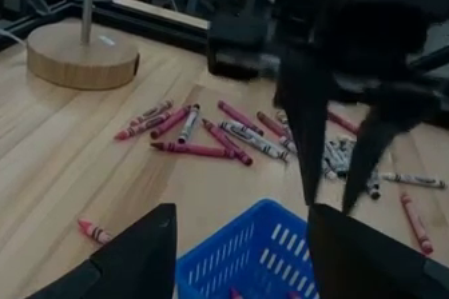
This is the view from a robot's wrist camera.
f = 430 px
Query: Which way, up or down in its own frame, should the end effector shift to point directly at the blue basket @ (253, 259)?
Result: Down
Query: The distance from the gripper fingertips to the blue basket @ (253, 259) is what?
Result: 9 in
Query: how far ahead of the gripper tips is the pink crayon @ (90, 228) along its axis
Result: 8 in
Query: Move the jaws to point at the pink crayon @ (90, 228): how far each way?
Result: Left by 4 in / down by 5 in
